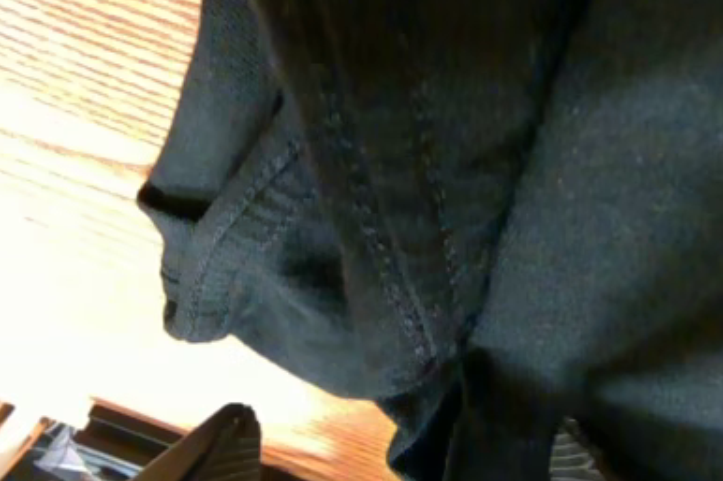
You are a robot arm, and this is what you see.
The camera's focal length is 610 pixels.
In the plane normal to the approach direction, the tool must move to align with the dark cloth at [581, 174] by 27 mm to the right and 38 mm up.
The z-distance from the camera to the dark cloth is 93 mm.
